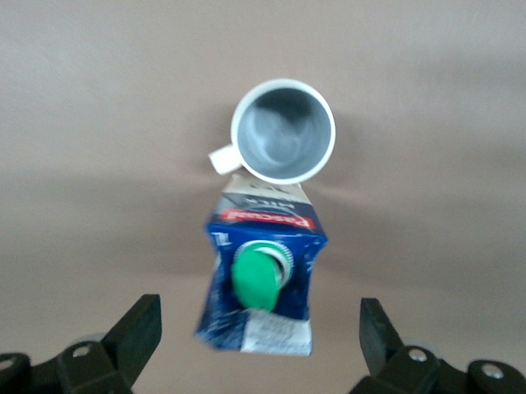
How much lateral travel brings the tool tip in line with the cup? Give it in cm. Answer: For the cup: 1.0cm to the right.
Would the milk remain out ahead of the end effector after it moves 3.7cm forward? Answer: no
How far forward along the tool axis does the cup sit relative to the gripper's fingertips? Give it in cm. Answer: Estimated 20.7cm.
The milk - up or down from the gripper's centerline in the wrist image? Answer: Up, toward the milk.
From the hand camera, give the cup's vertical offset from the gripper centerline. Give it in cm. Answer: Go 10.4cm up.
